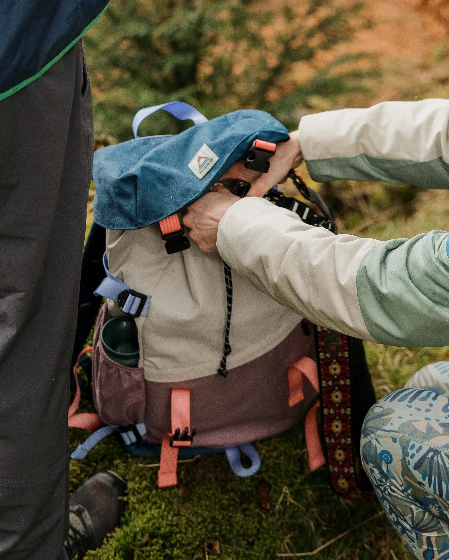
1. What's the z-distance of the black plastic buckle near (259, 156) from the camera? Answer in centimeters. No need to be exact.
~102 cm
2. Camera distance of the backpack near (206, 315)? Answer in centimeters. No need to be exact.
~105 cm
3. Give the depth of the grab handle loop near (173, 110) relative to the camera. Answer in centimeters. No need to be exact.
~115 cm
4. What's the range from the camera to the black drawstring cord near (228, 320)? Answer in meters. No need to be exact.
~1.06 m
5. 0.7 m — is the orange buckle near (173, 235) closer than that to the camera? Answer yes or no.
no
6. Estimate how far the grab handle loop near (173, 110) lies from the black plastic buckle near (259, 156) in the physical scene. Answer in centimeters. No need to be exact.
~20 cm
